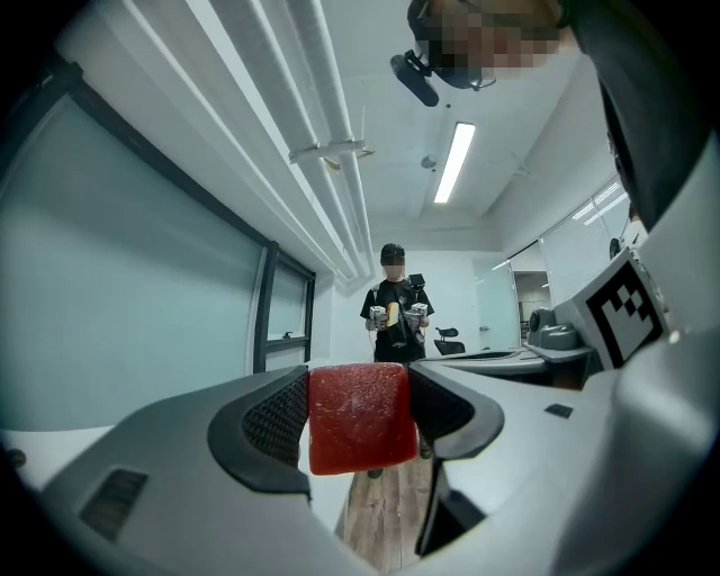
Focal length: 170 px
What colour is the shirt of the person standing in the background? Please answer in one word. Black
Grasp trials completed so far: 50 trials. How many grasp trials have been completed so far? 50 trials.
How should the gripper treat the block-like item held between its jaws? It should maintain a gentle, even grip so that the item is neither crushed nor dropped.
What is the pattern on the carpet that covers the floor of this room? The floor is not carpeted; it has a wood-plank appearance.
Does the spot at (361, 416) lie farther from the camera than the surface at (303, 361)? (Y/N) N
